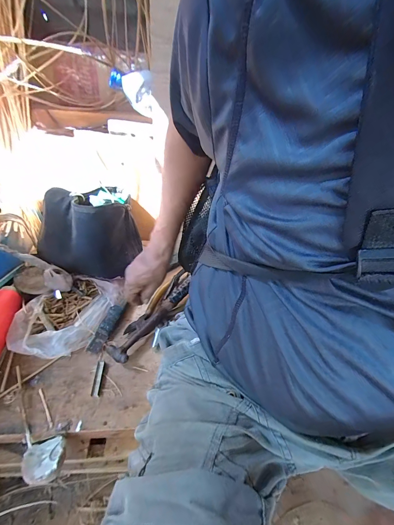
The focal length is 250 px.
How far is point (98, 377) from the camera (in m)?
0.409
